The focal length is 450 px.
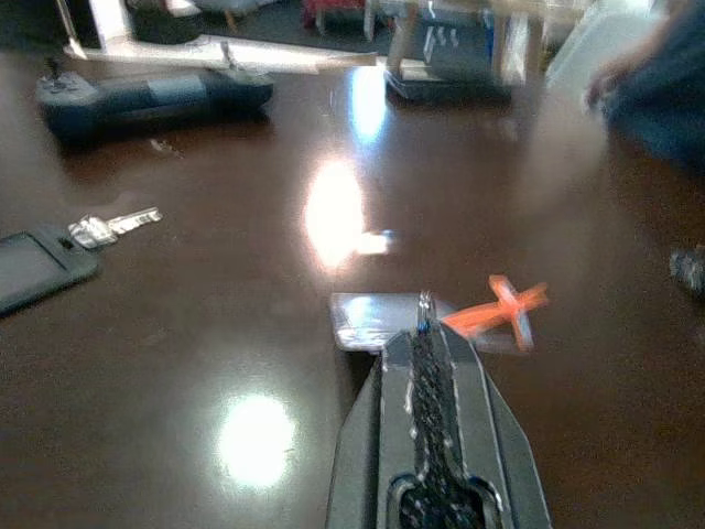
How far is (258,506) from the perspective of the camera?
0.157m

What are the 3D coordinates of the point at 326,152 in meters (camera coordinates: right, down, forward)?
(-0.029, -0.100, 0.408)

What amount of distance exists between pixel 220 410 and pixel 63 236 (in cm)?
15.7

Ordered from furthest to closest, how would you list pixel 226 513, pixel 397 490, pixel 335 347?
pixel 335 347 → pixel 226 513 → pixel 397 490

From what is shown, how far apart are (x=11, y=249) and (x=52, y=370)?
0.312 ft

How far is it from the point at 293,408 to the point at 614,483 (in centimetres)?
13.3

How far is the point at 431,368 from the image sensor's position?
90 millimetres

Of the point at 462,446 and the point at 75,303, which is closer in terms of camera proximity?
the point at 462,446

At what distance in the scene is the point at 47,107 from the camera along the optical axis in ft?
1.108

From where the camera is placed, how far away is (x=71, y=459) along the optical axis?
0.164 metres

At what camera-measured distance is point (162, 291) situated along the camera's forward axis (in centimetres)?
24.0

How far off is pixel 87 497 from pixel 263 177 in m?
0.252

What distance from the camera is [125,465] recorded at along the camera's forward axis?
16.4 cm

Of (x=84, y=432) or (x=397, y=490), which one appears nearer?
(x=397, y=490)

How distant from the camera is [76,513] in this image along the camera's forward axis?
0.151 m

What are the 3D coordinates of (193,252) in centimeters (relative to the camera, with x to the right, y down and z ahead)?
(-9.9, -0.5, 26.7)

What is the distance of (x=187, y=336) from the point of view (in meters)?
0.217

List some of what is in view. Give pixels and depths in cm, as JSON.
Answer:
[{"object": "black controller", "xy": [150, 97], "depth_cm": 39.0}]
